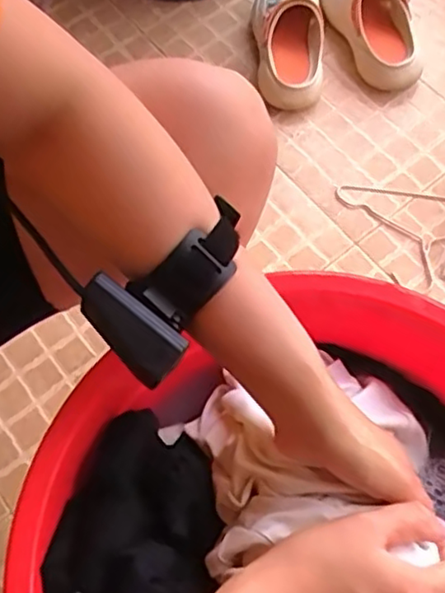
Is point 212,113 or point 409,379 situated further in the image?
point 409,379

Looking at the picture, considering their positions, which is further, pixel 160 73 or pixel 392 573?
pixel 160 73

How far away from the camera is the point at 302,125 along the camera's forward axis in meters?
1.047

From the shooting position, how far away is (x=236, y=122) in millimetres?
440

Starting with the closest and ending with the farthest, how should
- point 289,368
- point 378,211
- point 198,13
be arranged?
point 289,368 → point 378,211 → point 198,13

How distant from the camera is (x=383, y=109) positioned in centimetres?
104.3

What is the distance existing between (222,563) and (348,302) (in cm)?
21.1

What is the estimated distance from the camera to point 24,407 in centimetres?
88.3

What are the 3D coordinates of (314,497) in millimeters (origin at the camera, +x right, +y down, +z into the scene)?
(60, 130, 418)

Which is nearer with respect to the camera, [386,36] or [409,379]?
[409,379]

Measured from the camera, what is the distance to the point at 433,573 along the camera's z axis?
1.227 ft

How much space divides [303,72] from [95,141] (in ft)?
2.398

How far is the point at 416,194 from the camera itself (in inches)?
39.15

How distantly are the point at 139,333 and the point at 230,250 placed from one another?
0.246 feet

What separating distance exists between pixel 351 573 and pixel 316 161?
76.0 centimetres

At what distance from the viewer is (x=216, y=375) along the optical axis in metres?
0.523

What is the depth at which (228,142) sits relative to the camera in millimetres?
446

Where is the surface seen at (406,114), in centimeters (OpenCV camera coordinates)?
(30.6, -30.3, 103.6)

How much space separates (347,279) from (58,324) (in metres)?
0.545

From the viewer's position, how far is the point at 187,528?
17.56 inches

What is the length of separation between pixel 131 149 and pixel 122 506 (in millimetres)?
237

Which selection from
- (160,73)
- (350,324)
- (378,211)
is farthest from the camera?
(378,211)

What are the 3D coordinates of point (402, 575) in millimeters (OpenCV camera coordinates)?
(102, 157, 365)
